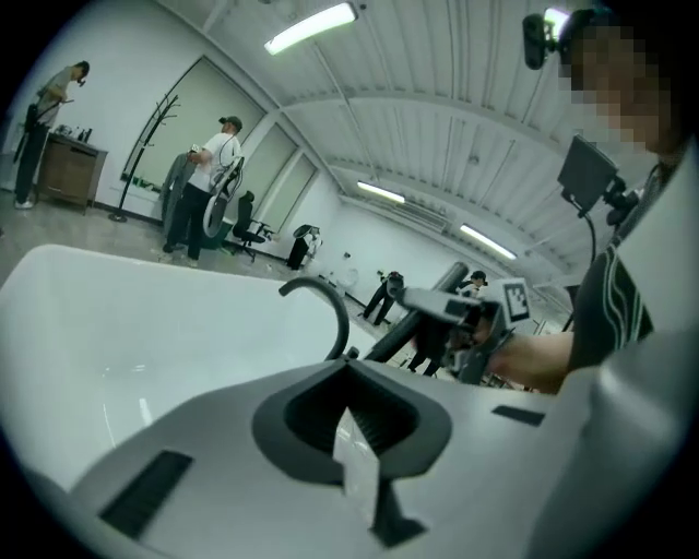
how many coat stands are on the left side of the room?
There is one black coat stand.
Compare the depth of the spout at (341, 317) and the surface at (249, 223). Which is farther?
surface at (249, 223)
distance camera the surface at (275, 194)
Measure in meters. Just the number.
2.88
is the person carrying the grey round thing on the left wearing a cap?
Yes, they have a dark cap on.
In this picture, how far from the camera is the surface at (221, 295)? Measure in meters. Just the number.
0.66
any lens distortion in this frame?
Strong fisheye, with dark corners.
